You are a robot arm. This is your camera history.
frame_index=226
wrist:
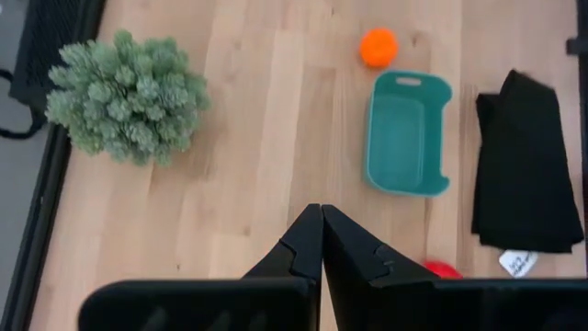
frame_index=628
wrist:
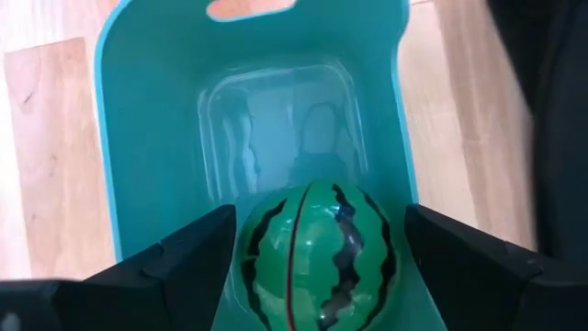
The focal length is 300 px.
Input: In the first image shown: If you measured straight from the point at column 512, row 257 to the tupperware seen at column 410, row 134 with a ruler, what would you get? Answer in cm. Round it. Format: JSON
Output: {"estimate_cm": 22}
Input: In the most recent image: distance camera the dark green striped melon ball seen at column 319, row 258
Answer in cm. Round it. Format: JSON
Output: {"estimate_cm": 9}
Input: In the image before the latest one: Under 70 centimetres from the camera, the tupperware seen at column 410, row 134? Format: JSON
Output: {"estimate": true}
